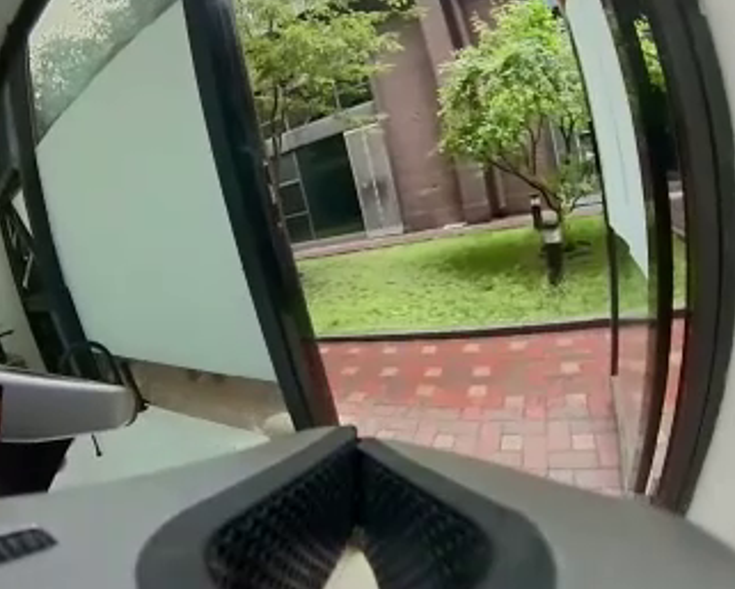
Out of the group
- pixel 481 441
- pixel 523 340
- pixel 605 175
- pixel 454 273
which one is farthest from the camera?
pixel 454 273

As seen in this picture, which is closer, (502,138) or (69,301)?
(69,301)

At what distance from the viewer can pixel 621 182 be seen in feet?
2.526

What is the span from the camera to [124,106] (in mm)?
862

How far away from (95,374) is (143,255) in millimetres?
1090

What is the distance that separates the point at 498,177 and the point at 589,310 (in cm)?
466.4

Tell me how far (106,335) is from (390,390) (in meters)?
1.508

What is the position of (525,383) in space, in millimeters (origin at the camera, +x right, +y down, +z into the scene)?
(802, 462, 1668)

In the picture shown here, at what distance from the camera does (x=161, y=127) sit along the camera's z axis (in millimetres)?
817

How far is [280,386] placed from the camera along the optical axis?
83.6 cm

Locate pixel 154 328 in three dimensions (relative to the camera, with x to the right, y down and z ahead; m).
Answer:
(-0.791, 0.141, 1.158)

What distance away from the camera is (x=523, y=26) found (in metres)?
2.538

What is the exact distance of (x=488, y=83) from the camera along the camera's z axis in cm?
291.2

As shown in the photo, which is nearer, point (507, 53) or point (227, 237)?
point (227, 237)

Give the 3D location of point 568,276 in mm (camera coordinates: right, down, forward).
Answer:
(1745, -134, 2761)

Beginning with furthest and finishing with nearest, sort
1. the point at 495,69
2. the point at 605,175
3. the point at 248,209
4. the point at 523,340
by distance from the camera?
the point at 495,69 → the point at 523,340 → the point at 605,175 → the point at 248,209

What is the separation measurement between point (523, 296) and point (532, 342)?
27.59 inches

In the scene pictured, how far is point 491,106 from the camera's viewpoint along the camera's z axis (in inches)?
113.91

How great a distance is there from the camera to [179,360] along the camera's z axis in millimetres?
1151

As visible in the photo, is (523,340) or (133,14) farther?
(523,340)

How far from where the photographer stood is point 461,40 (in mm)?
5369

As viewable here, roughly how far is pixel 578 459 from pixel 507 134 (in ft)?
8.823

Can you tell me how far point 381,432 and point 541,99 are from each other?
2.948 meters
